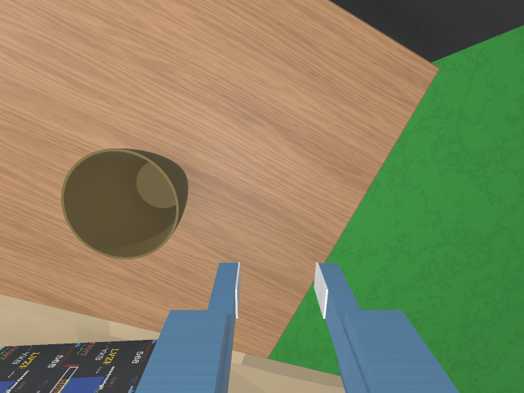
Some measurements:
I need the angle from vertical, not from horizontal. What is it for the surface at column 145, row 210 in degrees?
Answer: 13
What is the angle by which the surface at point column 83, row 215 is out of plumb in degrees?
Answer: 5
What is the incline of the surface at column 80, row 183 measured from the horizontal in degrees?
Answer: 85
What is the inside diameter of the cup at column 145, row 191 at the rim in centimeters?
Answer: 7.4
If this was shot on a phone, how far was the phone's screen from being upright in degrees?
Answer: 77
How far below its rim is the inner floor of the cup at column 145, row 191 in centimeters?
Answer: 8.4
